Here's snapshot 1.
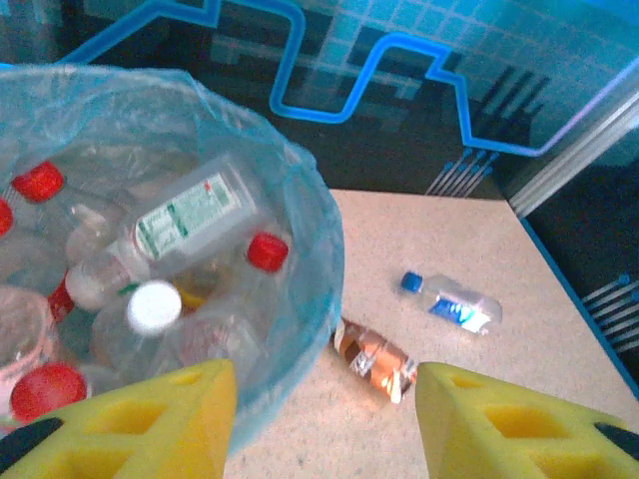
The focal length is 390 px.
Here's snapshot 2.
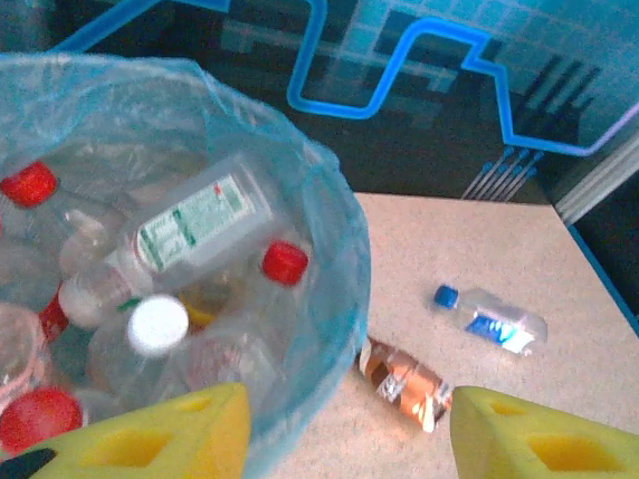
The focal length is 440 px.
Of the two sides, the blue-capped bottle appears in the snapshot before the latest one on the right.
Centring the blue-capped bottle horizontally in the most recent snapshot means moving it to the left.
